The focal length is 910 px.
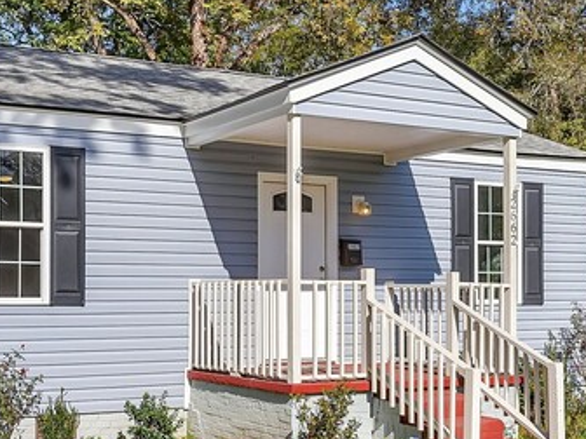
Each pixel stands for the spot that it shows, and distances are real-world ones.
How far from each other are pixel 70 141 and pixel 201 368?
2.64 metres

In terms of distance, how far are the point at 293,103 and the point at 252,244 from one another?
2270 mm

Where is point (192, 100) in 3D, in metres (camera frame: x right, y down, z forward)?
(-1.17, -1.39, 10.55)

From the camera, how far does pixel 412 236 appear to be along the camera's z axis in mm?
11152

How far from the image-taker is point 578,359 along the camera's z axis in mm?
11655

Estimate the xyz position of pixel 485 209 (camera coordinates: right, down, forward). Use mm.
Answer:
(2416, -116, 11902)

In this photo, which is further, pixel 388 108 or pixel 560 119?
pixel 560 119

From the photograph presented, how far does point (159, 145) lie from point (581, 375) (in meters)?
5.96

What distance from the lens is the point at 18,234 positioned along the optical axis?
8429 millimetres

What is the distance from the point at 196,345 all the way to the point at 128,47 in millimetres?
14294

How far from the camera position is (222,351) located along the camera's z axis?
8940 millimetres

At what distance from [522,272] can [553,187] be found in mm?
1307

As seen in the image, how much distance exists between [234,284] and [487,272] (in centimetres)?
429

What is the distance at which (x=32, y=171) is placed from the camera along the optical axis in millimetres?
8568

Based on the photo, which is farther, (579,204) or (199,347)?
(579,204)

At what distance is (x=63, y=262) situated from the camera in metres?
8.61

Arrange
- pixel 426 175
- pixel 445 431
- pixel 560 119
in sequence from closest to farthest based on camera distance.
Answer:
pixel 445 431
pixel 426 175
pixel 560 119

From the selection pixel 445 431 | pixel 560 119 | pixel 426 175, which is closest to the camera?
pixel 445 431

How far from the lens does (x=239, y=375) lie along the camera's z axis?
28.3 feet

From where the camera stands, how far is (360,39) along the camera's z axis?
862 inches

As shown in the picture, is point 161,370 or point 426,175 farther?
point 426,175

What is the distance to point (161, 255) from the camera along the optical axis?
366 inches

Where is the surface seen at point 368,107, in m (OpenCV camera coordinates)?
(0.68, -1.03, 8.52)
